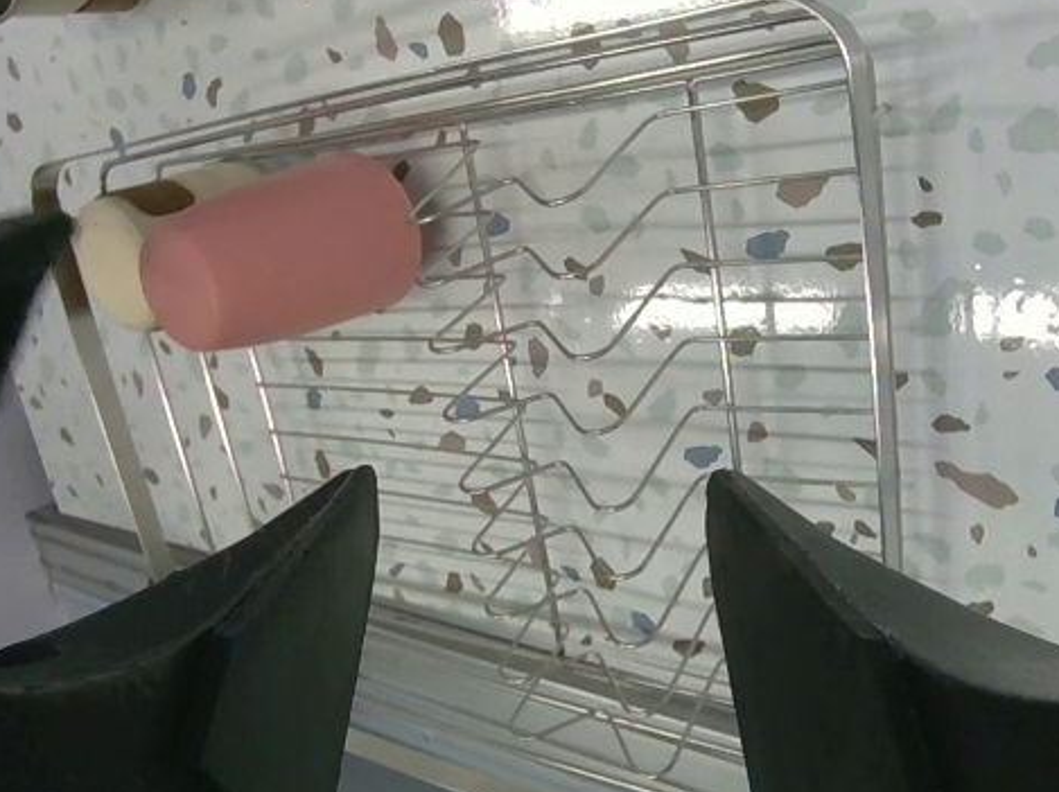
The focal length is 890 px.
If a grasp were aimed at the exact centre of this view, on which side of the red-pink cup would the gripper close, left or right?
a: left
b: right
Answer:
b
Taking x to grow rightward, would the offset dx = x_centre - x_object for the red-pink cup be positive or negative?
a: positive
b: negative
Answer:
a
